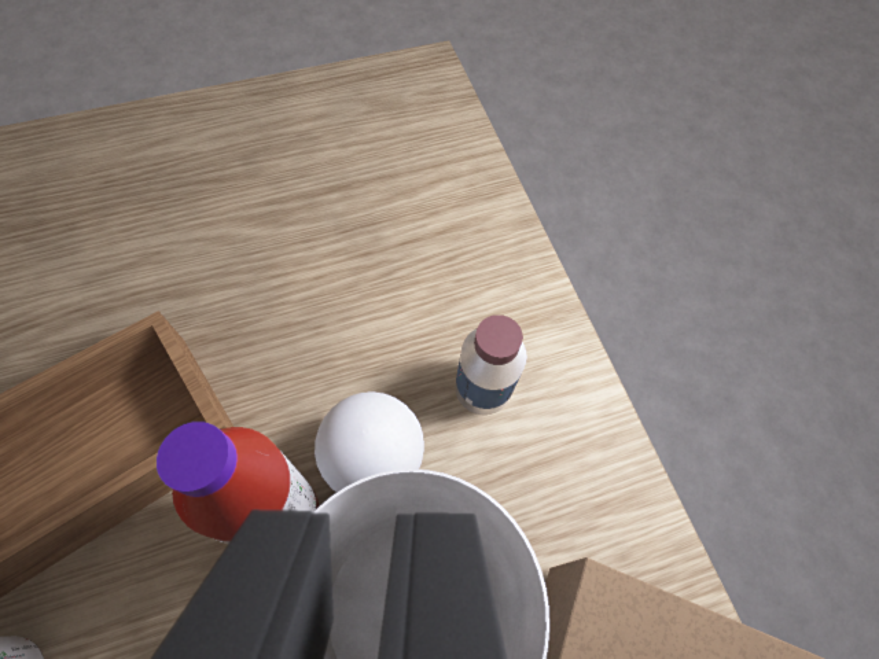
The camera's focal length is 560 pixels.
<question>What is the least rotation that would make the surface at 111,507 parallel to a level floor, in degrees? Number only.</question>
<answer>90</answer>
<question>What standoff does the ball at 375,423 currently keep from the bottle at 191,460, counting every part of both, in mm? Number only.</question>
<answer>11</answer>
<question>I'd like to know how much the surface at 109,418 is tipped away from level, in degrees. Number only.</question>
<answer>0</answer>
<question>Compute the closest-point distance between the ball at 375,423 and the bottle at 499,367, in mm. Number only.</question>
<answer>42</answer>
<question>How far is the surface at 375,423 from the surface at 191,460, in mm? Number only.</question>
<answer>130</answer>
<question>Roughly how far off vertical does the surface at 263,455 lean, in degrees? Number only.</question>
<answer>24</answer>
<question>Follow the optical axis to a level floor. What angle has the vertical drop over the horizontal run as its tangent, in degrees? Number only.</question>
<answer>64</answer>
